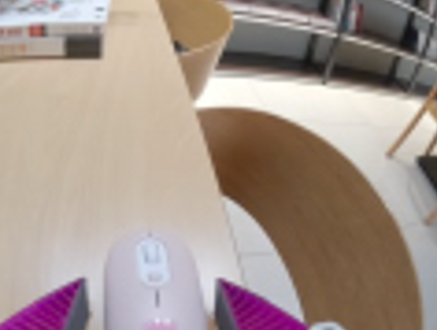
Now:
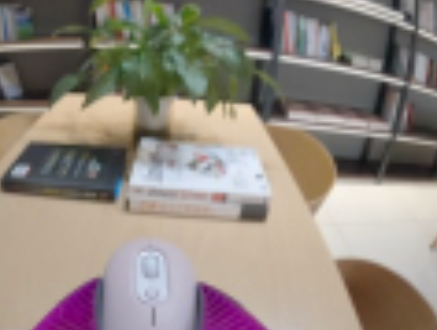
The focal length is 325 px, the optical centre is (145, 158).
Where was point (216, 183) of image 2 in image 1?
[40, 18]
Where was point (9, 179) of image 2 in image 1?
out of view
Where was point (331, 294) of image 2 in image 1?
[174, 138]
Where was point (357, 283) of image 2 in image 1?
[249, 145]
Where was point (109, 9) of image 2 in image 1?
out of view
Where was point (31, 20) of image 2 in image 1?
out of view
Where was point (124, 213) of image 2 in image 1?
out of view
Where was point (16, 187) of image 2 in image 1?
out of view
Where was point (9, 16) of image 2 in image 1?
out of view
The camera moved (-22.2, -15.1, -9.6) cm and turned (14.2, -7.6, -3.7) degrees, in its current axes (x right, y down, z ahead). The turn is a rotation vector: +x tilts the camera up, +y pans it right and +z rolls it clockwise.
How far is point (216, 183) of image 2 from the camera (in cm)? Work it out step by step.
In image 1: (40, 18)
Lens distortion: too large to triangulate
Depth ≈ 59.7 cm
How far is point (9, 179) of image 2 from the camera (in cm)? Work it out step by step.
In image 1: out of view, so can't triangulate
Depth ≈ 62.6 cm
